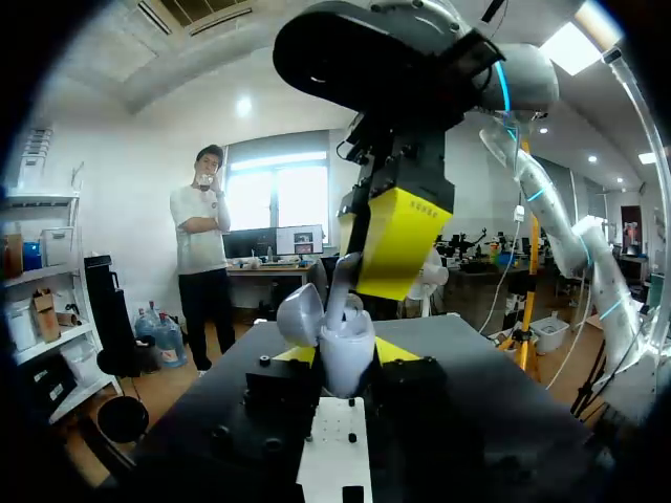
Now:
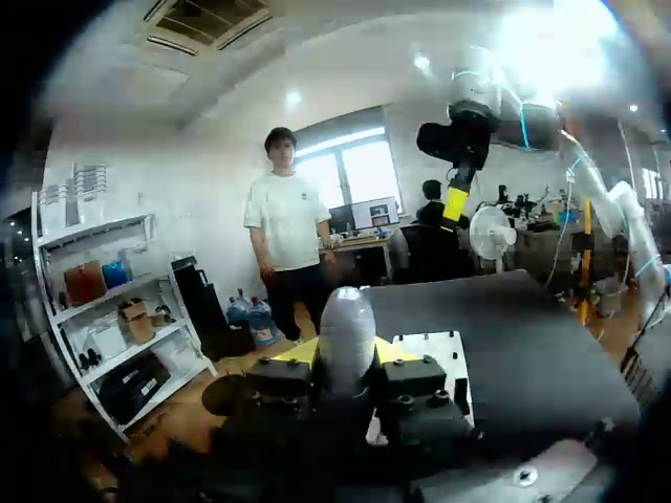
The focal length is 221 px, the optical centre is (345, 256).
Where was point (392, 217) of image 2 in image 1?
[316, 246]
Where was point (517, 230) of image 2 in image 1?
[449, 269]
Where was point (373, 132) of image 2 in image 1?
[314, 156]
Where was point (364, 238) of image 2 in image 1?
[283, 265]
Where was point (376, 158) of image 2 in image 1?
[312, 183]
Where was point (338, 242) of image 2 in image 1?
[255, 266]
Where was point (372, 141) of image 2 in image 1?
[311, 166]
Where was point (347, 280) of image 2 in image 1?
[261, 307]
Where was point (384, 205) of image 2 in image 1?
[309, 233]
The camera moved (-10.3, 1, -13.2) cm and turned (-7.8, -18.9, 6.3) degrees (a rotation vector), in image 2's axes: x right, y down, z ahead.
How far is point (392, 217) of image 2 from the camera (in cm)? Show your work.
In image 1: (316, 246)
Lens distortion: small
Without the rotation = (316, 246) rotated by (7.8, 18.9, -6.3) degrees = (387, 214)
Shift in x = 387 - 392 = -5 px, too small to triangulate
Estimated depth ≈ 266.7 cm
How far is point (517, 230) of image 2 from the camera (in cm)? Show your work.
In image 1: (449, 269)
Lens distortion: too large to triangulate
Estimated depth ≈ 141.6 cm
